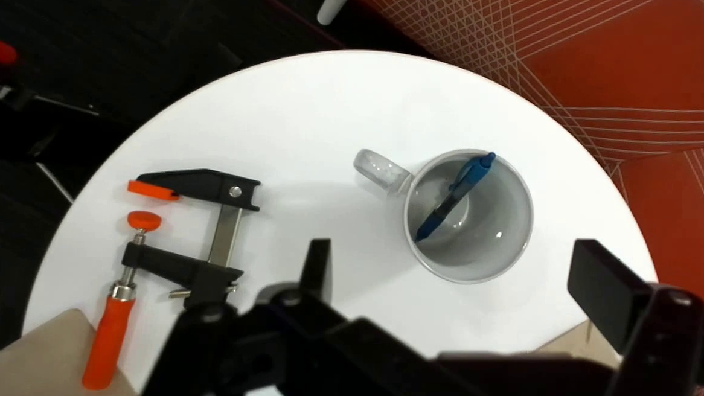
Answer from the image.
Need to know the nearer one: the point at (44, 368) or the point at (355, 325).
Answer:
the point at (355, 325)
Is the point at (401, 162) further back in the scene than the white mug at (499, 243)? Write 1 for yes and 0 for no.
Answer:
1
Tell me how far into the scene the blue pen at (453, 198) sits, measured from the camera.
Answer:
0.319 m
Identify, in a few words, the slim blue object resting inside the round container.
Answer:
A pen
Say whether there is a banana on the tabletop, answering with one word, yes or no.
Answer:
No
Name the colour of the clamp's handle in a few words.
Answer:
Orange-red
